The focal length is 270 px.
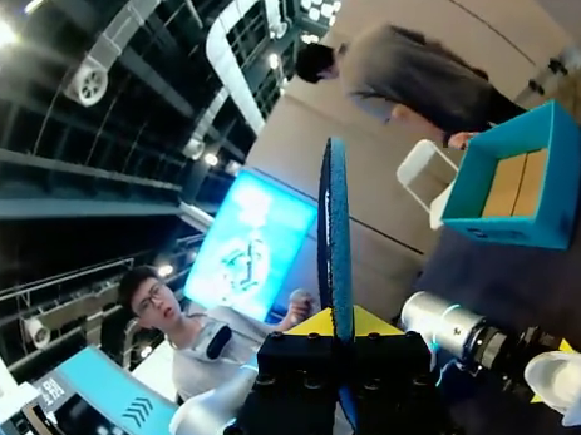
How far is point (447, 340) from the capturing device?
15.41 inches

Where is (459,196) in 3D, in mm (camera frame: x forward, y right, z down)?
(661, 493, -62)

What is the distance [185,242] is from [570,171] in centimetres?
685.2

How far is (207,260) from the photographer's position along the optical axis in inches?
72.62

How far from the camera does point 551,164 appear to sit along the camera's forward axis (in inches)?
11.83

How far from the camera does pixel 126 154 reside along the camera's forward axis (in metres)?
4.182

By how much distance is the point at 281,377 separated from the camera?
7.5 centimetres

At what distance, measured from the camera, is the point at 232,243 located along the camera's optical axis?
186.3 cm

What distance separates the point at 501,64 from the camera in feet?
4.518

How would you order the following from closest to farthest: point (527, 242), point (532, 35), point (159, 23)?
point (527, 242)
point (532, 35)
point (159, 23)

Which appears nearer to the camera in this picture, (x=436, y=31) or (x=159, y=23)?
(x=436, y=31)

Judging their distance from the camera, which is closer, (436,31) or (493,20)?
(493,20)

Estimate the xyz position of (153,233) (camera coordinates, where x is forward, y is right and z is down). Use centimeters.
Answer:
(598.7, -345.5, 41.4)

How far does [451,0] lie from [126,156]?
17.148ft

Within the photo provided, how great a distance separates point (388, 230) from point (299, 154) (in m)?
0.939

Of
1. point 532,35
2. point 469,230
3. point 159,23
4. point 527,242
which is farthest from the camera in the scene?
point 159,23

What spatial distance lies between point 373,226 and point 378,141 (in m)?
0.693

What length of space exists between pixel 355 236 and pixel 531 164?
5.276 feet

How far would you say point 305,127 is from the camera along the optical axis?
201.7 cm

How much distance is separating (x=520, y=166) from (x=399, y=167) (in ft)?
4.841

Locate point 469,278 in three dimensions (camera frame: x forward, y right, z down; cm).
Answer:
(60.3, 49.3, 18.1)

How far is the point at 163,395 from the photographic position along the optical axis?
82.17 inches

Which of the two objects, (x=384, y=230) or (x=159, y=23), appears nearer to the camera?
(x=384, y=230)
